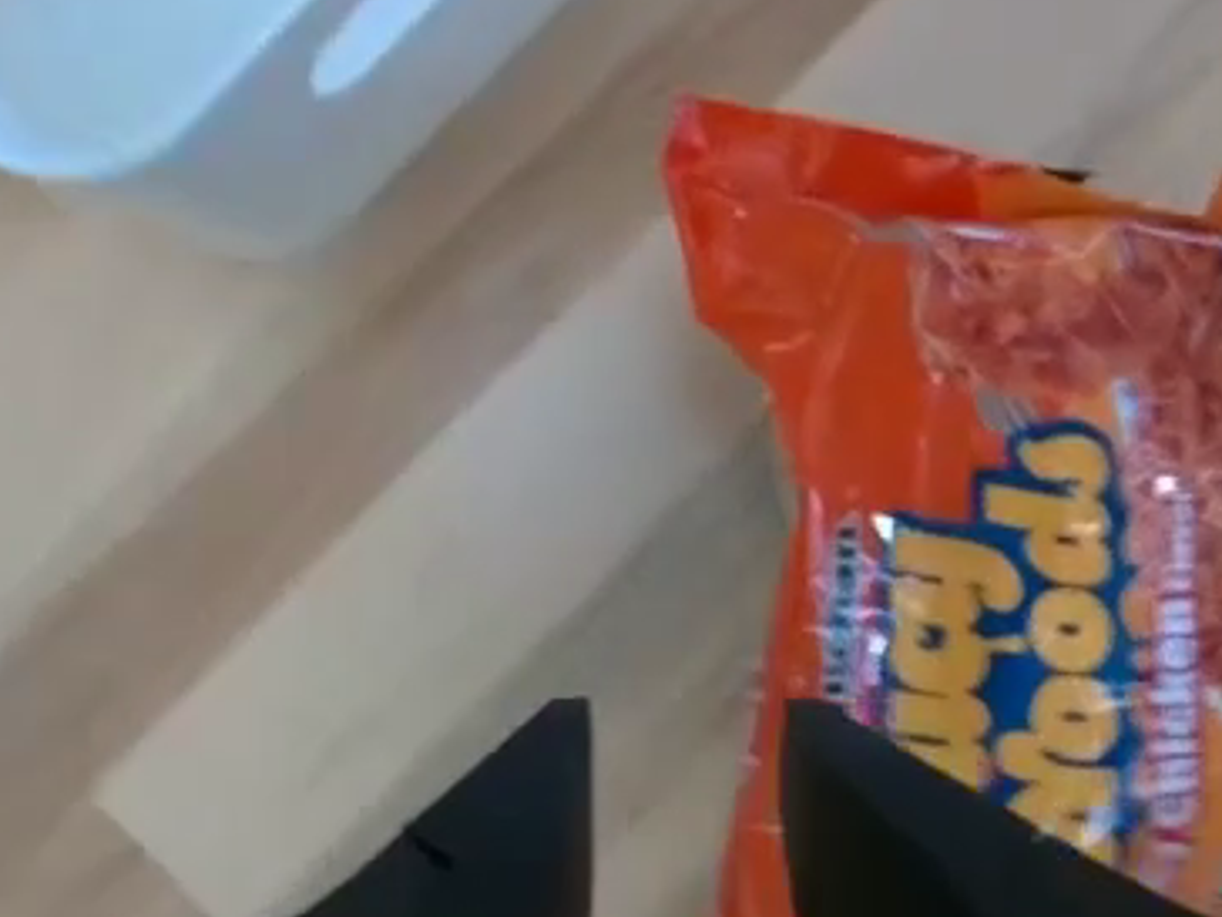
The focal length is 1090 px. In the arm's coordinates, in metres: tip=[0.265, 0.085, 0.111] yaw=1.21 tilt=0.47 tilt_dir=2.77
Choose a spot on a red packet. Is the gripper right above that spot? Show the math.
Red packet: at (1045, 586)
Spot straight below the gripper: (635, 725)
Gap right in the image ≈ 0.062 m
Gap up in the image ≈ 0.022 m
Image right, in the arm's axes = (cos(yaw), sin(yaw)) = (cos(1.21), sin(1.21)) = (0.353, 0.936)
Image up, in the arm's axes = (-sin(yaw), cos(yaw)) = (-0.936, 0.353)
Move = gap right · image right + gap up · image up = 0.062 · (0.353, 0.936) + 0.022 · (-0.936, 0.353) = (0.001, 0.066) m
New position = tip + move = (0.265, 0.085) + (0.001, 0.066) = (0.266, 0.151) m
Length of the move = √(0.001² + 0.066²) = 0.066 m
Lined up (within 0.02 m)? 0.066 ≥ 0.02, so no
